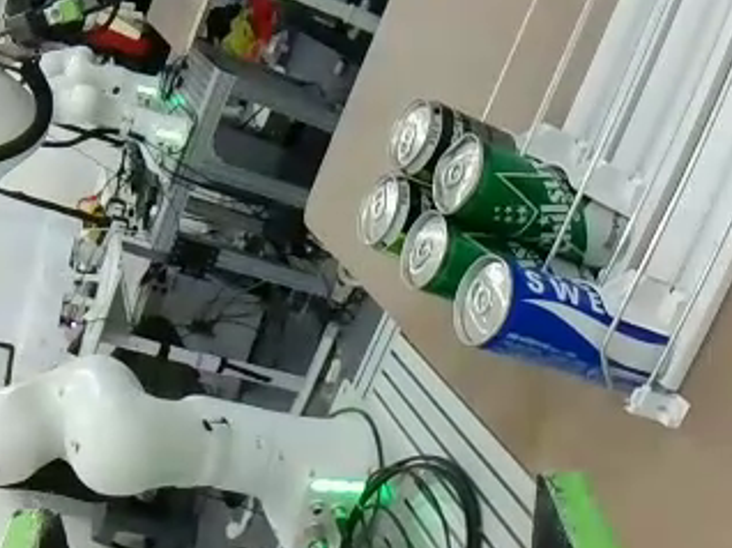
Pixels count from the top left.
### If the photo were rotated 360 degrees, which side would the can rack @ <696, 86> end up on, left or right?
Right

### Hit the can rack @ <696, 86> from its left side, as seen in the image: would it move toward the picture's middle?
No

